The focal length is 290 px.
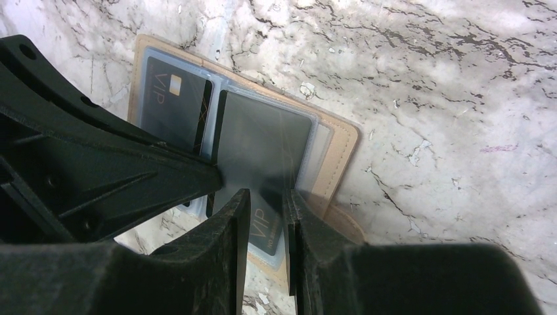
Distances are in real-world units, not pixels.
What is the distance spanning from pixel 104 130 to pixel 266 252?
112 millimetres

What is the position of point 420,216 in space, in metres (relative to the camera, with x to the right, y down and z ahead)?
(0.062, 0.026, 0.126)

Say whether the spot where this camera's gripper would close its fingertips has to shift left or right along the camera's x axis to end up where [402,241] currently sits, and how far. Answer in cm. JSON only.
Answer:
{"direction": "right", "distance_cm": 6.3}

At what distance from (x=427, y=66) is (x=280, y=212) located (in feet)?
0.328

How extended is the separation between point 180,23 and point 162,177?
0.096 m

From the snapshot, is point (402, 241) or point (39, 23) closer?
point (402, 241)

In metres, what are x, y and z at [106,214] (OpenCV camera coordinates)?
(-0.096, 0.031, 0.155)

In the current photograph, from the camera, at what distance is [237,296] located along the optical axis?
10.1cm

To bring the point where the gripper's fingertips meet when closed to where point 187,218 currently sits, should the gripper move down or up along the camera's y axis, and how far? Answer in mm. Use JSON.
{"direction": "down", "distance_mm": 25}

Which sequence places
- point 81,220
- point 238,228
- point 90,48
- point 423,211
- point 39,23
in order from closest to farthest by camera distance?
point 238,228 → point 423,211 → point 81,220 → point 90,48 → point 39,23

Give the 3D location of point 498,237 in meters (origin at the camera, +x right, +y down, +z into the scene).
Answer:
(0.087, 0.031, 0.112)

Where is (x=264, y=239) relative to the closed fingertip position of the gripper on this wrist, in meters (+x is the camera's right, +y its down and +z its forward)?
(-0.003, 0.029, 0.018)

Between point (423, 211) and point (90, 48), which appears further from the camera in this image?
point (90, 48)

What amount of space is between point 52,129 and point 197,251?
0.099 meters

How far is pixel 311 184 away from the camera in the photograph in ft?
0.480

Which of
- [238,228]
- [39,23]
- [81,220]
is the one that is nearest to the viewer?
[238,228]

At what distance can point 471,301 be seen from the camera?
0.098ft

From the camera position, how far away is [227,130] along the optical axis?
163mm

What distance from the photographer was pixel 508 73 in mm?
101

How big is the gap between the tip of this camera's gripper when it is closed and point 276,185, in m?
0.009

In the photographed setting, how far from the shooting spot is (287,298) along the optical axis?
175mm

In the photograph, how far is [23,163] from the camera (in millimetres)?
125

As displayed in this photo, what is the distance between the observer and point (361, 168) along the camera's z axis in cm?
13.5

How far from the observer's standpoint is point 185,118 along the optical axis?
174 millimetres

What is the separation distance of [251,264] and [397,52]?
0.483ft

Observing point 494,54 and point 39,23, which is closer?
point 494,54

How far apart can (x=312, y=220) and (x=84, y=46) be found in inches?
9.74
